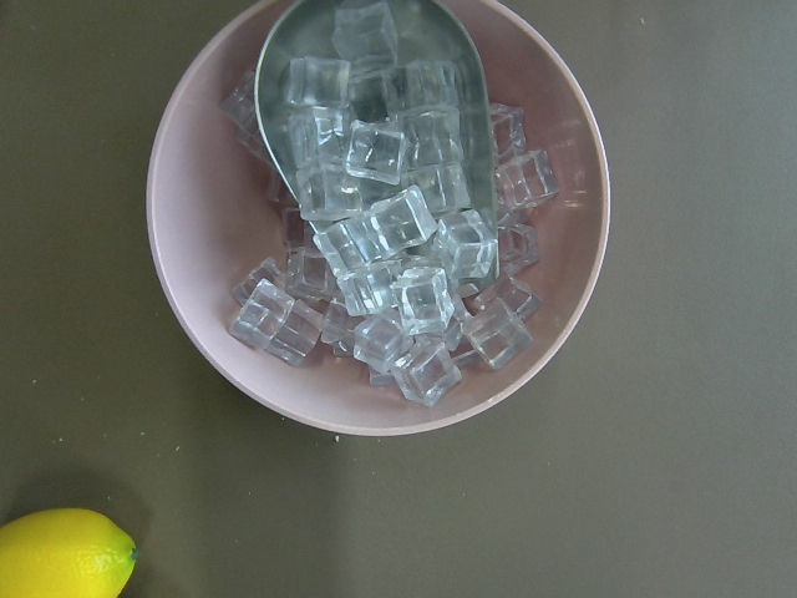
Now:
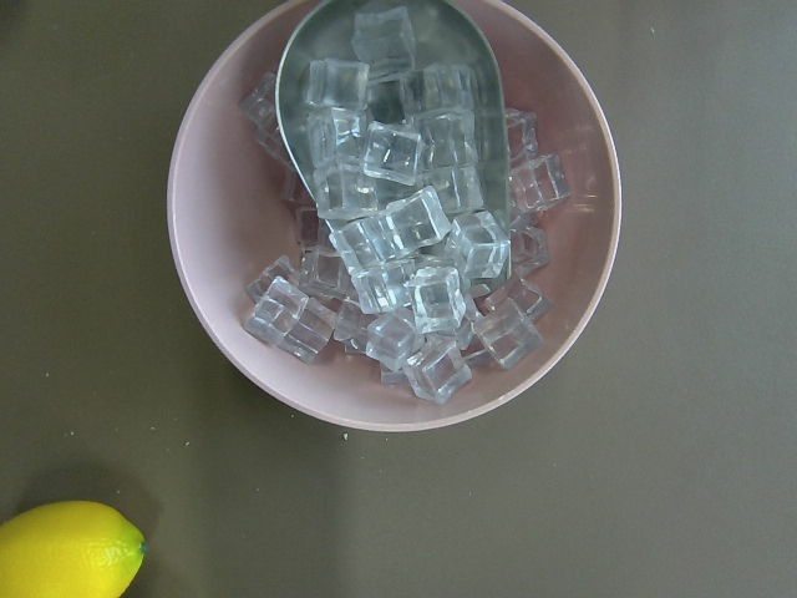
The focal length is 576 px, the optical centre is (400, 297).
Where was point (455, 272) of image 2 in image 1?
[441, 272]
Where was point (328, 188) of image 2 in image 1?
[311, 189]
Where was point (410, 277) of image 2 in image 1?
[397, 278]
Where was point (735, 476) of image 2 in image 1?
[731, 472]
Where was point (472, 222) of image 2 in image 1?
[459, 221]
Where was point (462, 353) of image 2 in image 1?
[451, 354]
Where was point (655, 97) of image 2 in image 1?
[645, 90]
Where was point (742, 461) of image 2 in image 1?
[738, 457]
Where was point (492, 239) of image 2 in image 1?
[479, 239]
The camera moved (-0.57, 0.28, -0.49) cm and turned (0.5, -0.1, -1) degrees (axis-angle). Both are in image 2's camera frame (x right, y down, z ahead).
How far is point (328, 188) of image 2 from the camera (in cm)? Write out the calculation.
In image 1: (311, 189)
Lens distortion: small
With the camera's turn undone = (311, 189) rotated by (-0.5, 0.1, 1) degrees = (314, 193)
Shift in x = 314 - 328 = -14 px
Pixels from centre = 314 - 400 = -86 px
Depth = (focal length * move right - pixels from centre * move ahead) / shift = (576 * (-0.57) - (-86) * (-0.49)) / (-14) = (-328.32 - 42.14) / (-14) = -370.46 / (-14) = 26.5 cm
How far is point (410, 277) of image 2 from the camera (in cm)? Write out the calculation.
In image 1: (397, 278)
Lens distortion: small
With the camera's turn undone = (397, 278) rotated by (-0.5, 0.1, 1) degrees = (398, 283)
Shift in x = 398 - 410 = -12 px
Pixels from centre = 398 - 400 = -2 px
Depth = (focal length * move right - pixels from centre * move ahead) / shift = (576 * (-0.57) - (-2) * (-0.49)) / (-12) = (-328.32 - 0.98) / (-12) = -329.3 / (-12) = 27.4 cm
